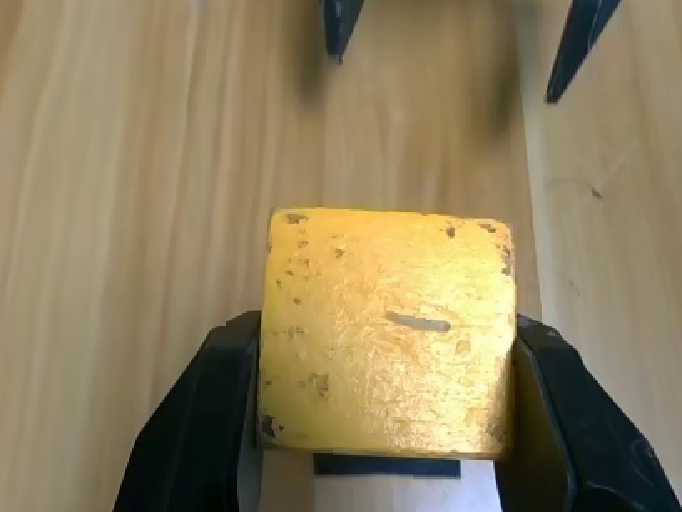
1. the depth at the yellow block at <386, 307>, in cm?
10.3
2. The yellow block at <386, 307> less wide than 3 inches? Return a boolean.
True
